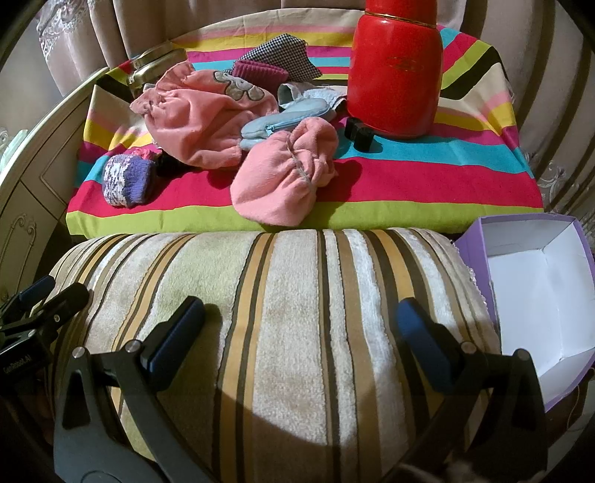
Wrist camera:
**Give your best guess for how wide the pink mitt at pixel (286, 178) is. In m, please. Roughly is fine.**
roughly 0.07 metres

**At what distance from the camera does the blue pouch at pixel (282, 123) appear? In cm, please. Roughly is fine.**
It's roughly 21 centimetres from the lens.

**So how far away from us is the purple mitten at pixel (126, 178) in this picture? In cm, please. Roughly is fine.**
Roughly 24 centimetres.

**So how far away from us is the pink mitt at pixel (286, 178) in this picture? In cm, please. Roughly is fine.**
I'd say 18 centimetres.

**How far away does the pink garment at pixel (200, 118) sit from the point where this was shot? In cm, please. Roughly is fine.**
I'd say 21 centimetres.

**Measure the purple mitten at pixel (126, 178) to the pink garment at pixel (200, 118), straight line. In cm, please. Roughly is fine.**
That's roughly 14 centimetres.

